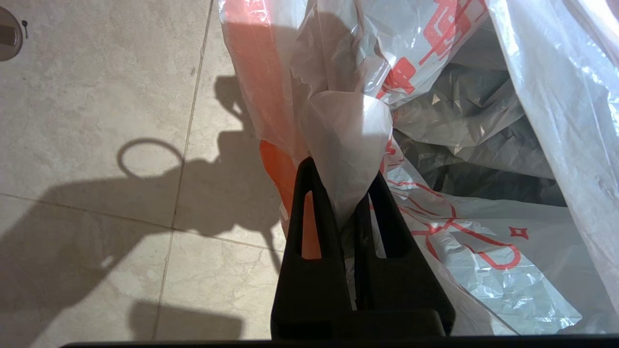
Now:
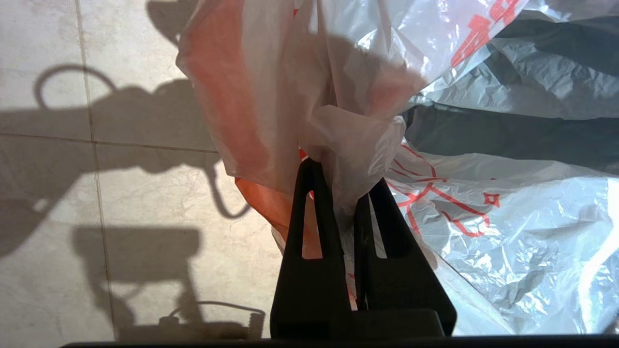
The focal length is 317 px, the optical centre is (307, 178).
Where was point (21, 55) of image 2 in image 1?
[139, 156]
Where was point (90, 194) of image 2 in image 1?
[157, 273]
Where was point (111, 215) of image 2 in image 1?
[170, 295]
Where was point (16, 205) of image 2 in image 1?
[96, 273]
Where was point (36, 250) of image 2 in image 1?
[98, 317]
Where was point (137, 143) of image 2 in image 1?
[207, 233]
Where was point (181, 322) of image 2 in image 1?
out of view
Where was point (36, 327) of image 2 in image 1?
out of view
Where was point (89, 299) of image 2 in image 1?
out of view
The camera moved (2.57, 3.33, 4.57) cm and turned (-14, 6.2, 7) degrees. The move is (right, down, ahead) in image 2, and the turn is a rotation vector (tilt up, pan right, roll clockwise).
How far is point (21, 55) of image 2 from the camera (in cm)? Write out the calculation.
Same point in image 1: (139, 156)
Lens distortion: small
Corrected for the turn = (139, 156) rotated by (14, -6.2, -7) degrees = (77, 97)
Shift in x = 77 - 21 = 56 px
Pixels from centre = 77 - 307 = -230 px
Depth = (focal length · move right - pixels from centre · move ahead) / shift = (317 · 2.57 - (-230) · 4.57) / 56 = (814.69 - (-1051.1)) / 56 = 1865.79 / 56 = 33.3 cm
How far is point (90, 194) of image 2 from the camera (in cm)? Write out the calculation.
Same point in image 1: (157, 273)
Lens distortion: small
Corrected for the turn = (157, 273) rotated by (14, -6.2, -7) degrees = (130, 215)
Shift in x = 130 - 90 = 40 px
Pixels from centre = 130 - 307 = -177 px
Depth = (focal length · move right - pixels from centre · move ahead) / shift = (317 · 2.57 - (-177) · 4.57) / 40 = (814.69 - (-808.89)) / 40 = 1623.58 / 40 = 40.6 cm
